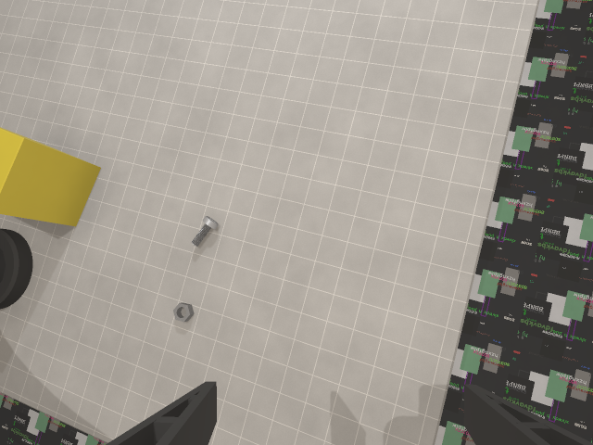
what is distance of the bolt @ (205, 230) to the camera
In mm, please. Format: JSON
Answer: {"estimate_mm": 384}
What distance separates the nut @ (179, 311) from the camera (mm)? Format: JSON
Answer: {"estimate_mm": 386}
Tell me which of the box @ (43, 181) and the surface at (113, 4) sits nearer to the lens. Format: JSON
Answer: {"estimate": "box @ (43, 181)"}
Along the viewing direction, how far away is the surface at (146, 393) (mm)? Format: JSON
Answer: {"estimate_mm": 386}
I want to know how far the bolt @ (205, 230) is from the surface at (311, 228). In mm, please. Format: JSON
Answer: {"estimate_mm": 103}
